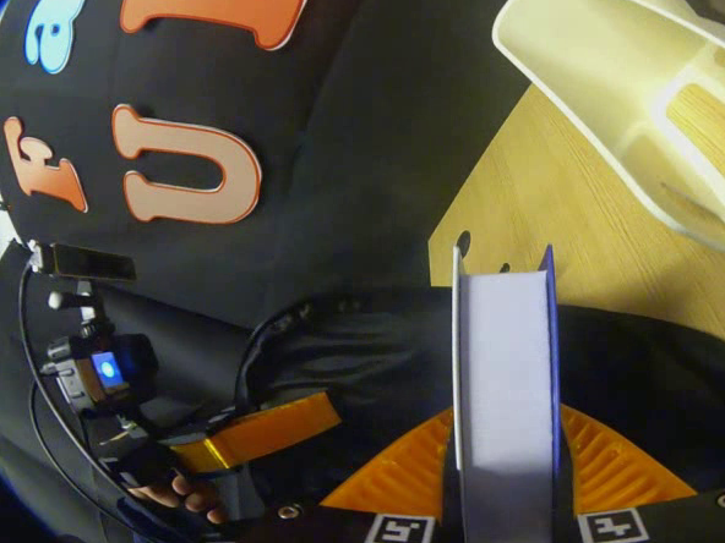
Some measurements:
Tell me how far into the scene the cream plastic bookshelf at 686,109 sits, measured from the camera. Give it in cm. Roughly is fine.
22 cm, roughly.
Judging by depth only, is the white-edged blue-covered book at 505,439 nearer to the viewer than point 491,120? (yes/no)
yes
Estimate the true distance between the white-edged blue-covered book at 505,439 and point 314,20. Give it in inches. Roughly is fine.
I'd say 22 in.
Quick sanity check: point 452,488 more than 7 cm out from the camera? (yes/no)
yes
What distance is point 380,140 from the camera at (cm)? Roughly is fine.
Looks like 63 cm.
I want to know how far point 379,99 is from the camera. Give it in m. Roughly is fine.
Depth: 0.56 m.
